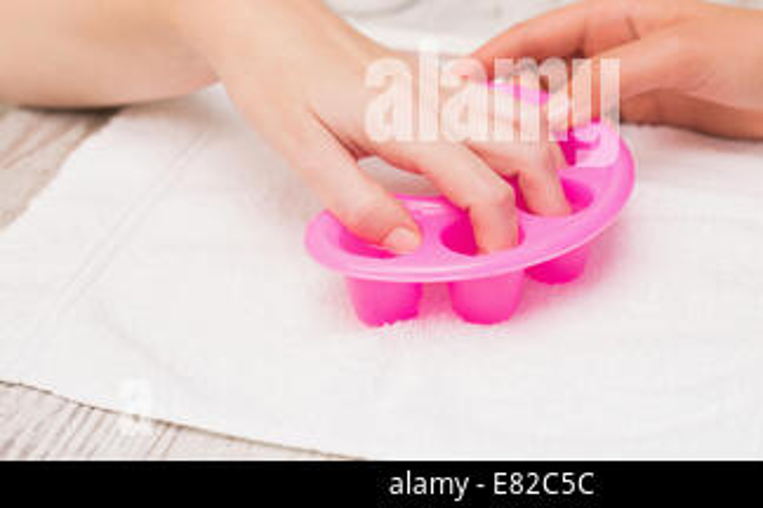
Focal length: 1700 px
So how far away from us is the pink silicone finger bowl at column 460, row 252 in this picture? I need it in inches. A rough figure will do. 26 inches
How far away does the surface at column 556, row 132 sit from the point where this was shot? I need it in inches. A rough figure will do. 27 inches
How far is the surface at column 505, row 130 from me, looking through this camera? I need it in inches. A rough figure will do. 27 inches
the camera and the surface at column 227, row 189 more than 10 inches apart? yes
